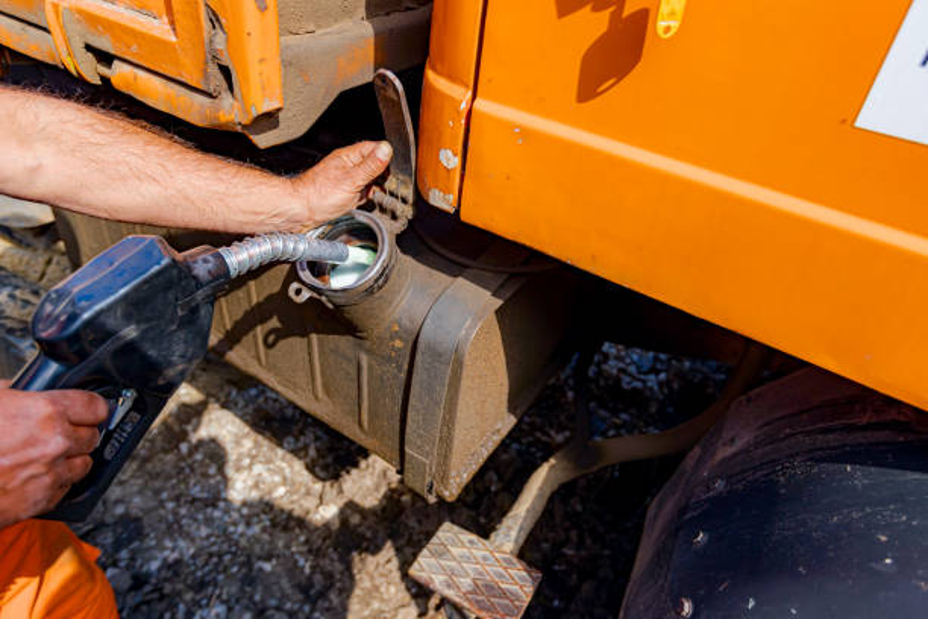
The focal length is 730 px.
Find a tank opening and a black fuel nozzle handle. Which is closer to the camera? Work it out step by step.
Tank opening: at (360, 258), depth ~ 76.9 cm
Black fuel nozzle handle: at (140, 334), depth ~ 63.2 cm
Compare the depths: 63.2 < 76.9
Answer: black fuel nozzle handle
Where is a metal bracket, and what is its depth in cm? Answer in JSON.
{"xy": [402, 152], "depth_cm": 71.4}
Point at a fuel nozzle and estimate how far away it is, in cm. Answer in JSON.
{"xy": [290, 252], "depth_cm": 67.2}
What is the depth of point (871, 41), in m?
0.462
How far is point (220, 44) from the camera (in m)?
0.623
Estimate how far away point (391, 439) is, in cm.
81.2
